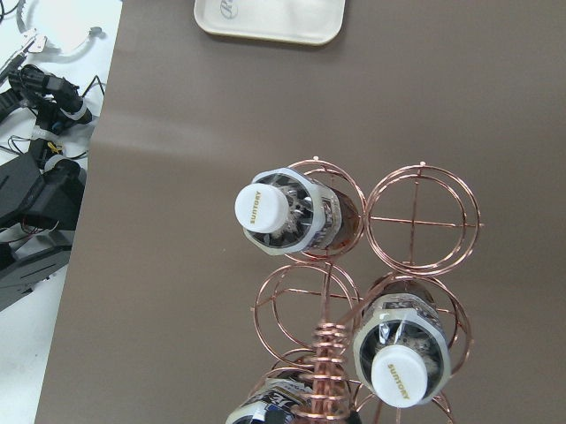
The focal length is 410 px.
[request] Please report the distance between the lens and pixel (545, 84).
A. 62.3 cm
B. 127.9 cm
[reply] A.
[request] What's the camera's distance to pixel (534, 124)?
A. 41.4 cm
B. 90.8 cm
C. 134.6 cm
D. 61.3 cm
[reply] D.
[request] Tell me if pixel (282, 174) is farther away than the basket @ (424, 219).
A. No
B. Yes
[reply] A.
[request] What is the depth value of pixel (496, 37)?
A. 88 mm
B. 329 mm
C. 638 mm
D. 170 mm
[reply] C.
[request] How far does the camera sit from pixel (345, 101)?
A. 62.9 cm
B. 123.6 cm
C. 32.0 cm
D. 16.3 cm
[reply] A.
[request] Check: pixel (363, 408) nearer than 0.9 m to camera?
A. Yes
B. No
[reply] A.
